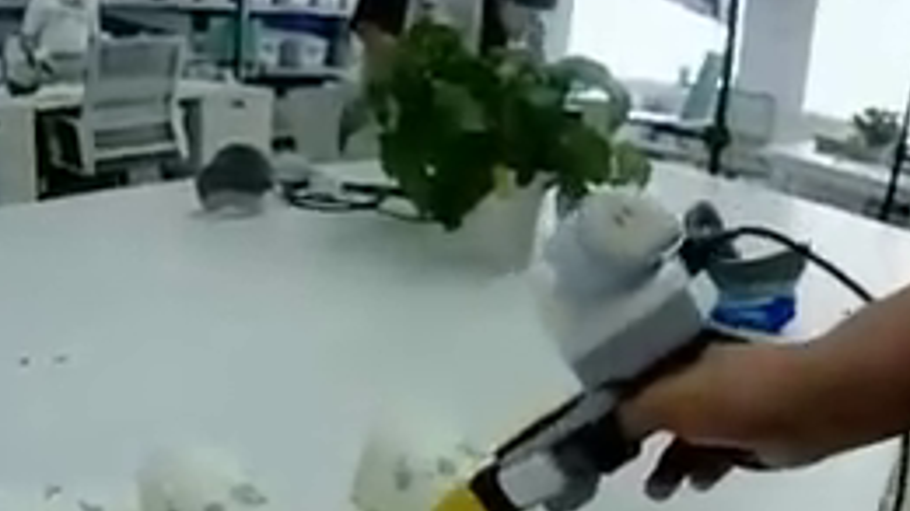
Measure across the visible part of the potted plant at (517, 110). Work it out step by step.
Actual size ≈ 28.5 cm
Opposite edges: (403, 190), (587, 62)
Apparent size = √((587 − 403)² + (190 − 62)²) = 224 px
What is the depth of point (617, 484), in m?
0.499
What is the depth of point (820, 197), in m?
3.125
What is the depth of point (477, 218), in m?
0.938
